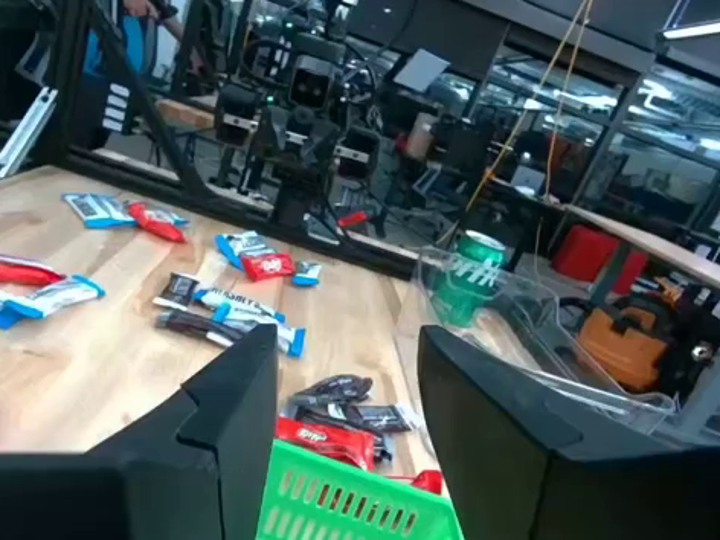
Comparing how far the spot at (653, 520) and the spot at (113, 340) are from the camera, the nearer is the spot at (653, 520).
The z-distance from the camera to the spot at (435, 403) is 10 cm.
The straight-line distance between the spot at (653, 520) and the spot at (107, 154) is 86 cm.
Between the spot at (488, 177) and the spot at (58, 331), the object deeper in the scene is the spot at (488, 177).
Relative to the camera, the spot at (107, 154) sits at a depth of 76 cm.
